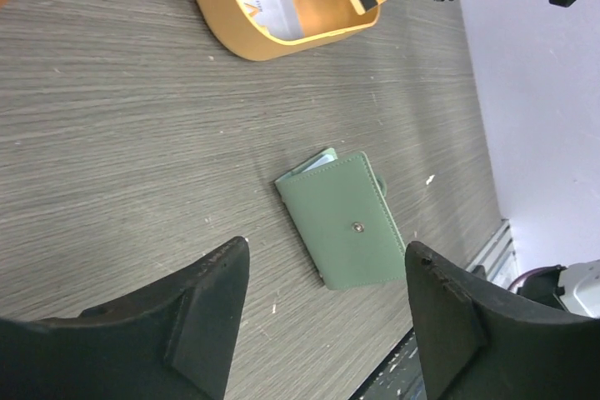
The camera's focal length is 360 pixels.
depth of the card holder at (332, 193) I'd estimate 257 mm.
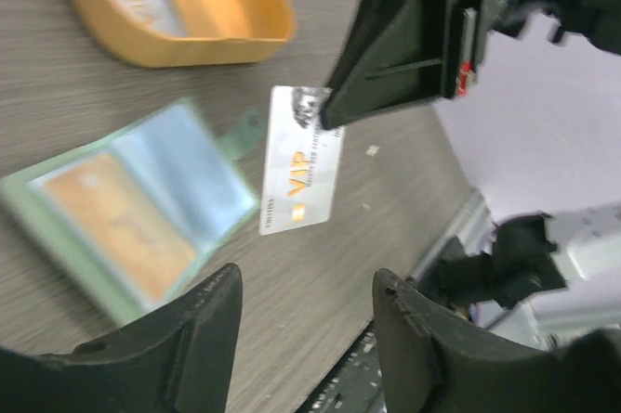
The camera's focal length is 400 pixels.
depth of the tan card I'd estimate 224 mm.
